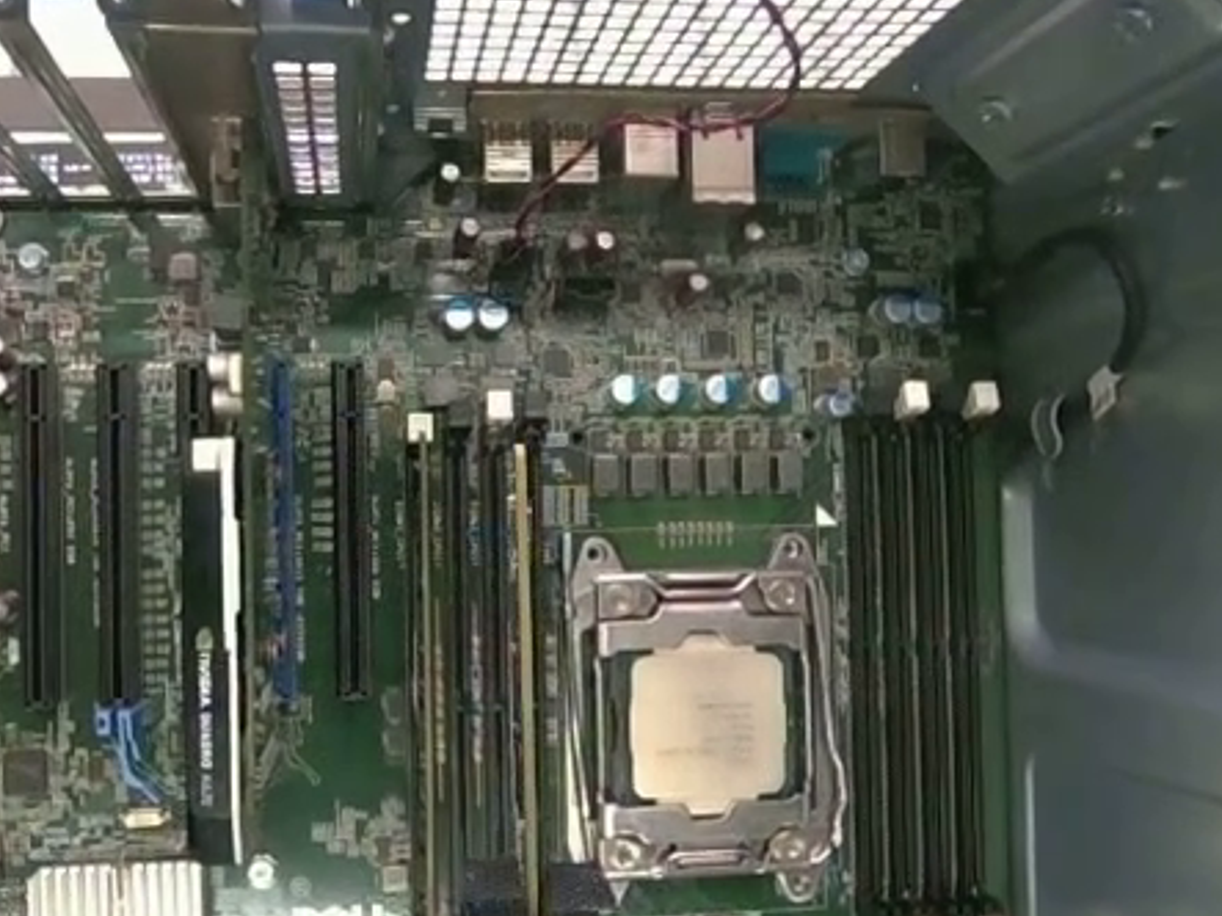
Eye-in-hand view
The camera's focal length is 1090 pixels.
The true width of the CPU socket is 75 mm.
From the lens, the CPU socket is about 296 mm away.
